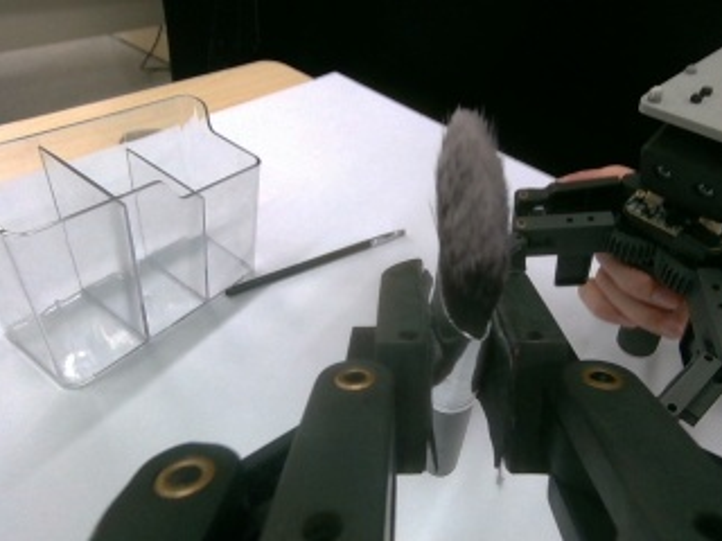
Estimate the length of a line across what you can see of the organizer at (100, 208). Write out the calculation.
True size ~ 11.0 cm
Edges: (70, 126), (172, 323)
Size in the image = sqrt((172 - 70)**2 + (323 - 126)**2) = 222 px
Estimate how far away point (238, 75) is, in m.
0.568
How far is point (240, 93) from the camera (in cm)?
53.4
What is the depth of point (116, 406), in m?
0.238
